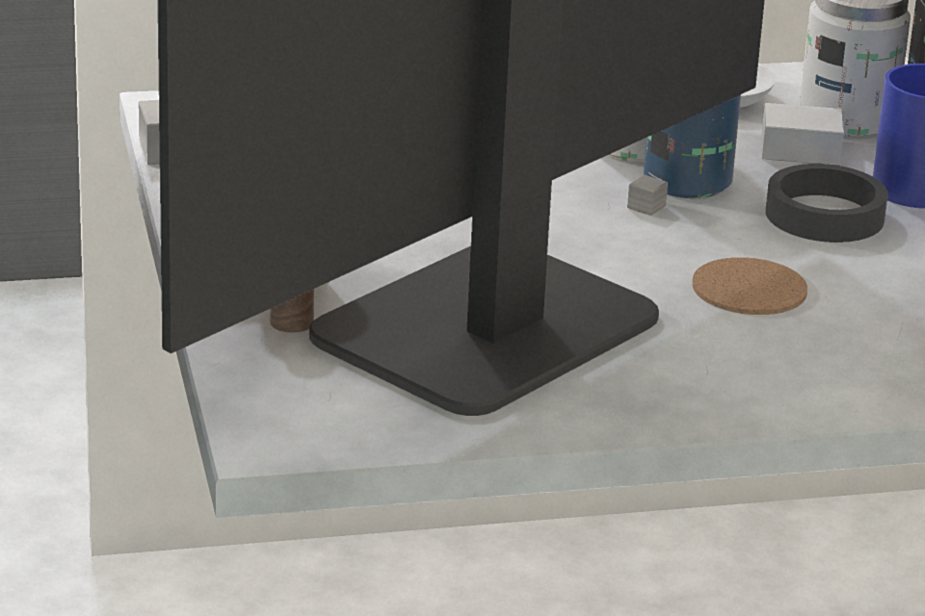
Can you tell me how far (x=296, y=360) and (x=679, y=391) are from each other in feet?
0.880

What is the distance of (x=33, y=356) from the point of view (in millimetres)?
3257

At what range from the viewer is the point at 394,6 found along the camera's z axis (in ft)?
5.526

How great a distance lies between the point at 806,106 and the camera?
2199 millimetres

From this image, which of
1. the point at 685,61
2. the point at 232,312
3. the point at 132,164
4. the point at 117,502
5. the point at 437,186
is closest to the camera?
the point at 232,312

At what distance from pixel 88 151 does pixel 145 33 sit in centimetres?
13.9

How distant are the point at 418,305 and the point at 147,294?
2.909ft

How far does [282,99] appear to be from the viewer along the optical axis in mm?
1633

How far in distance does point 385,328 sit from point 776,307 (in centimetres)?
29.3

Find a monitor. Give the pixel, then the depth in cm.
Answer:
[412, 154], 175.2 cm

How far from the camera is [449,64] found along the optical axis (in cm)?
174.8

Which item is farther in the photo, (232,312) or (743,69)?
(743,69)

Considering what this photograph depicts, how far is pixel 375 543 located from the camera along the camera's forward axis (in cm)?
291.5

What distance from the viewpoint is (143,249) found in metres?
2.708

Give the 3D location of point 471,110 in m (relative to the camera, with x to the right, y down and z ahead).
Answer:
(0.006, -0.134, 1.784)

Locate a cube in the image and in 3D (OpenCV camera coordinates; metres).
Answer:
(647, 194), at (0.145, -0.089, 2.062)

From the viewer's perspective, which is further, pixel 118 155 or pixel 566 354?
pixel 118 155

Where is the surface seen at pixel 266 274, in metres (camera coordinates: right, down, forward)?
(-0.125, -0.021, 1.679)

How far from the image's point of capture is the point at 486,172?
180.0 centimetres
